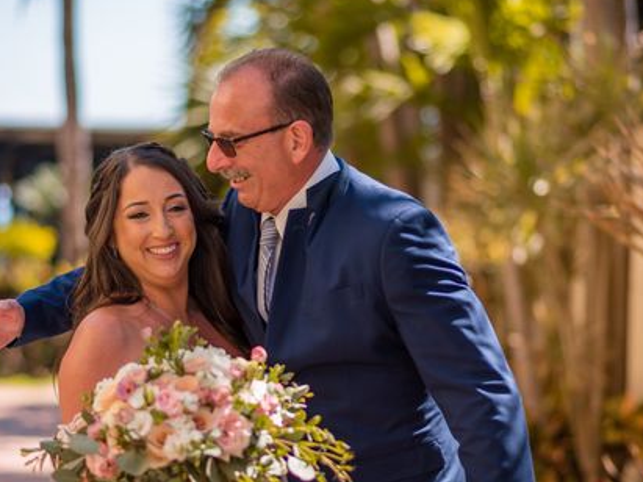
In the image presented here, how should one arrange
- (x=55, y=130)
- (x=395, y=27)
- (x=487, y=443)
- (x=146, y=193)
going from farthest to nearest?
(x=55, y=130)
(x=395, y=27)
(x=146, y=193)
(x=487, y=443)

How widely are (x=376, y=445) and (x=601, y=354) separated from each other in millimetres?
4866

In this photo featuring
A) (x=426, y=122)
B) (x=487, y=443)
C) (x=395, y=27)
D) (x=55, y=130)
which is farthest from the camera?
(x=55, y=130)

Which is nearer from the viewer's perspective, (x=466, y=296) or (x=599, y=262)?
(x=466, y=296)

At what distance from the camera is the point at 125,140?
30.6 m

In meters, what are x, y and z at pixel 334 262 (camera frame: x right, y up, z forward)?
(0.03, -0.05, 2.96)

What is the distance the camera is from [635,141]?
4054mm

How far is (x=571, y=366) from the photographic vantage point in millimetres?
7393

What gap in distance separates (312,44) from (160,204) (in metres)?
7.87

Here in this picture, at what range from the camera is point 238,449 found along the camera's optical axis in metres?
2.41

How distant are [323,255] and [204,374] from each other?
0.62m

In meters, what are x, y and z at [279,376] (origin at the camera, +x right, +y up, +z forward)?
(-0.09, -0.28, 2.71)

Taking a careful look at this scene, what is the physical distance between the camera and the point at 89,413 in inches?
98.8

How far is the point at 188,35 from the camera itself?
13.5 meters

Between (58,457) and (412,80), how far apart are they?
25.6 ft

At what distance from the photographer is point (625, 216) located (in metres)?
4.25

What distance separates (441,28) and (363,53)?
86.5 inches

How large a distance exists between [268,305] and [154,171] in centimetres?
43

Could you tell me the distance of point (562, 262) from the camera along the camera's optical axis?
28.3ft

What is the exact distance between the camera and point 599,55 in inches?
261

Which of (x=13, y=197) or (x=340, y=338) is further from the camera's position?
(x=13, y=197)

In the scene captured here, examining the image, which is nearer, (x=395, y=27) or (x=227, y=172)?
(x=227, y=172)

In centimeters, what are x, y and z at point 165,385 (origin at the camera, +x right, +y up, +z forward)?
(-29, -27, 244)
